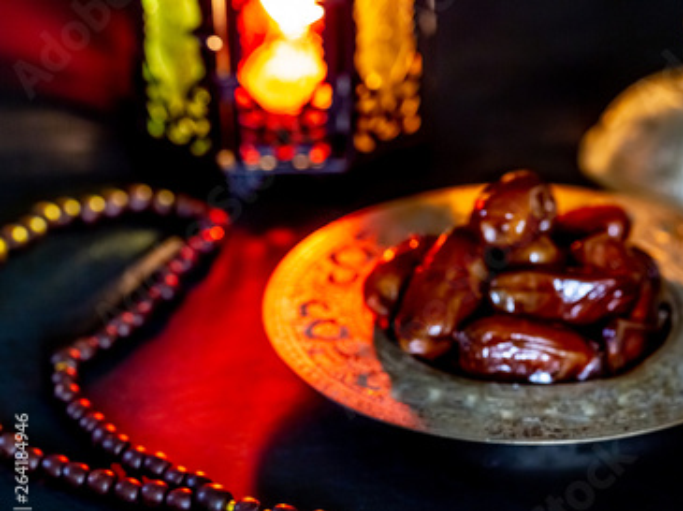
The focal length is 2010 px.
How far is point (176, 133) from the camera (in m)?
0.643
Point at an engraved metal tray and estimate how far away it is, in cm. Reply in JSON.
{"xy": [478, 410], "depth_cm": 52.3}
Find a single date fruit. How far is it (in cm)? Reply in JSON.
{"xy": [564, 294], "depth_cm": 54.5}
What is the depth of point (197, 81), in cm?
62.8
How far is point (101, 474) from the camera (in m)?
0.520
